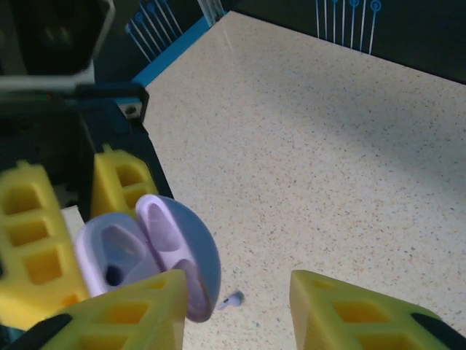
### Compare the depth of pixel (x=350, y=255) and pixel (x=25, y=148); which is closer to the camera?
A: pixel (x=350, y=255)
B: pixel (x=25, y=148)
B

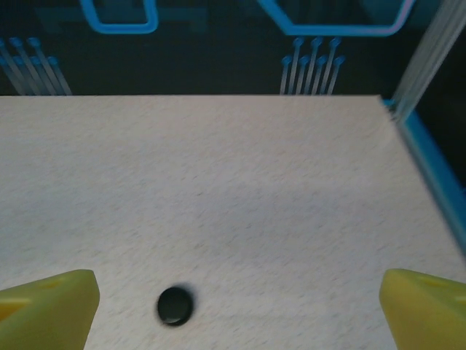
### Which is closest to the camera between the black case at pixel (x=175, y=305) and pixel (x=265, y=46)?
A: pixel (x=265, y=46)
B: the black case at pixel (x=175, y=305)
B

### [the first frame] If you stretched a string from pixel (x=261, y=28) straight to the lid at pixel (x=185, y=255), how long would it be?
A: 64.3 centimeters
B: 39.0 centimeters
A

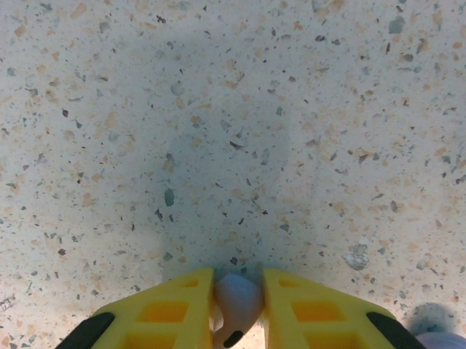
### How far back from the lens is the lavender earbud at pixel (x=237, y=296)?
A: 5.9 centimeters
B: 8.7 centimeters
B

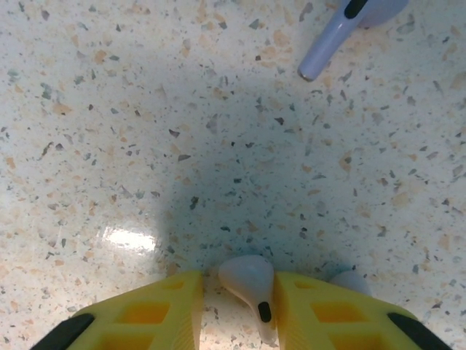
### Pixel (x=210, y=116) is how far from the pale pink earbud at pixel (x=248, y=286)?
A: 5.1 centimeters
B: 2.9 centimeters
A

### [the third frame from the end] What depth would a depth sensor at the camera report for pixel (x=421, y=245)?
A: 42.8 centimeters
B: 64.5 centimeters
A

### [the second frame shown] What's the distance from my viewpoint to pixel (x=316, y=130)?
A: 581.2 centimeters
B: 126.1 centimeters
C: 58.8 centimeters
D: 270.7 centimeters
C

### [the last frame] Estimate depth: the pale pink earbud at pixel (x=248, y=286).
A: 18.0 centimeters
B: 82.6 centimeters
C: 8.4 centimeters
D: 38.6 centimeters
C

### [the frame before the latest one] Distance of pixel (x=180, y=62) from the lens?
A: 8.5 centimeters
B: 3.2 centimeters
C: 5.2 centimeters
A

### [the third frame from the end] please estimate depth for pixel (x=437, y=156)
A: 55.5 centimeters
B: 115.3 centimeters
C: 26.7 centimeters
A

